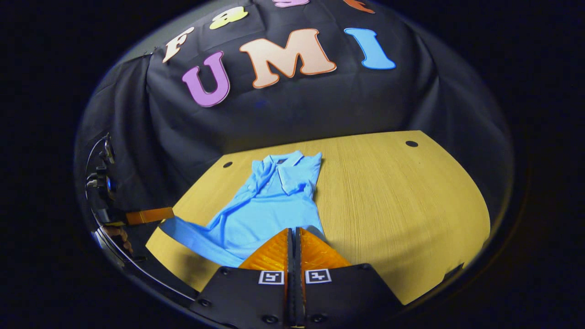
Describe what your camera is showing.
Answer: A light blue collared shirt lies partly folded on a wooden table in front of a black cloth backdrop with colorful letters, with gripper fingers at the bottom of the view.
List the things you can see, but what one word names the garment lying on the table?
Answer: Shirt
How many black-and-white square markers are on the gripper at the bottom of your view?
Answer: Two markers
How far is point column 304, row 233 from me, looking through this camera?
Answer: 128 millimetres
